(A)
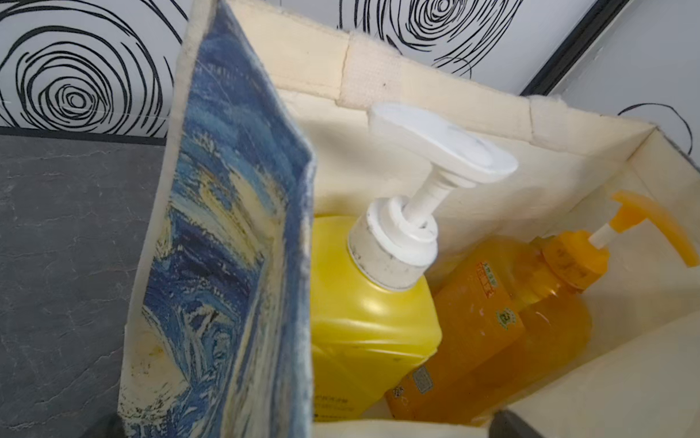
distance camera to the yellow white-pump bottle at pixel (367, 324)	0.165 m
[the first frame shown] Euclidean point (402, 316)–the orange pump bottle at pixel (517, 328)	0.148 m
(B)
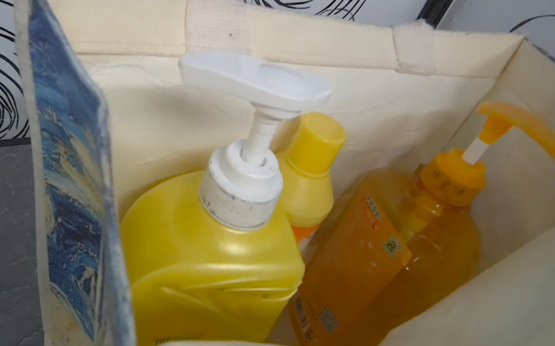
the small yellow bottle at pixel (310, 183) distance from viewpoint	0.229 m
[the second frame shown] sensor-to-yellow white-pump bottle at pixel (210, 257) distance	0.159 m
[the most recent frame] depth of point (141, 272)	0.158 m
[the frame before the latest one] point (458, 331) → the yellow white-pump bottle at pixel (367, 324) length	0.177 m
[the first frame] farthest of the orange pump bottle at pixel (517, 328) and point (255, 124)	The orange pump bottle at pixel (517, 328)
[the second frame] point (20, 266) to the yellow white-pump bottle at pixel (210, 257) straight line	0.282 m
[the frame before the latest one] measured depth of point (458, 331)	0.319 m
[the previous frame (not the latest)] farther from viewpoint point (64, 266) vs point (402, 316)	Point (64, 266)
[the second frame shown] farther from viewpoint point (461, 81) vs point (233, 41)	Point (461, 81)
